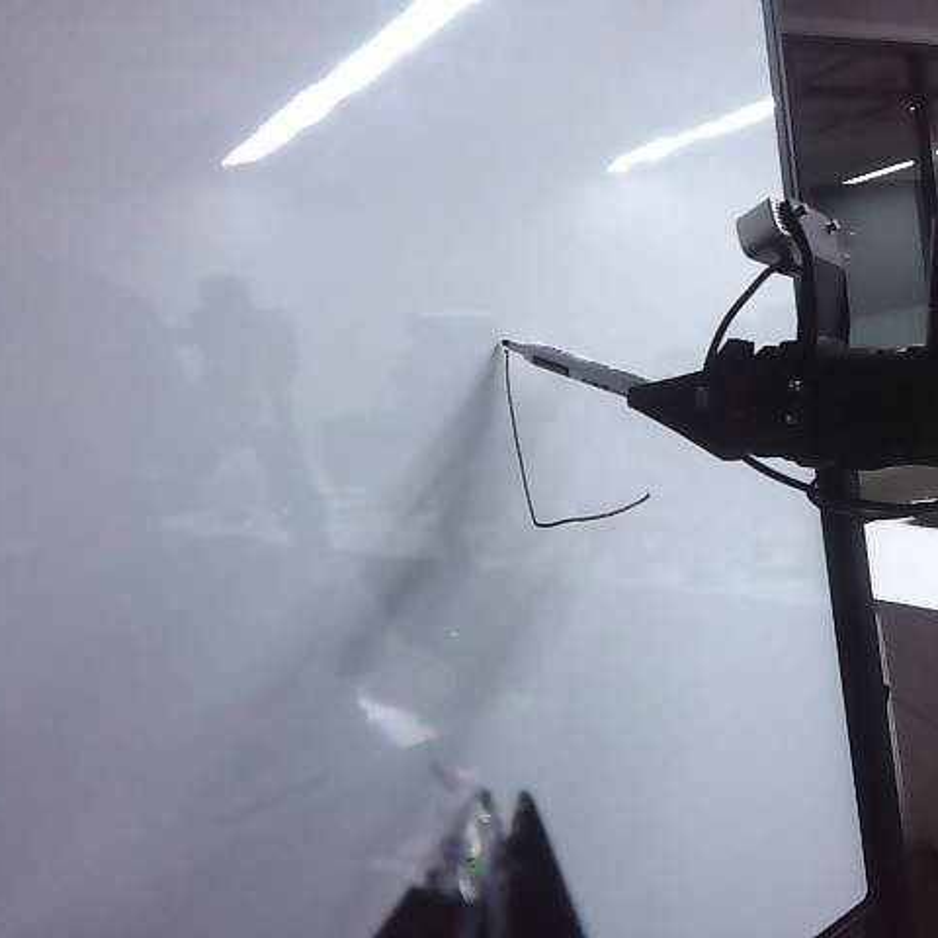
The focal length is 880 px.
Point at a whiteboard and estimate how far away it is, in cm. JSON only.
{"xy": [266, 616], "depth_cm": 45.1}
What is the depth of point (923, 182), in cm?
372.1
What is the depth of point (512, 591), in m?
0.55
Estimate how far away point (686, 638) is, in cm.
64.9
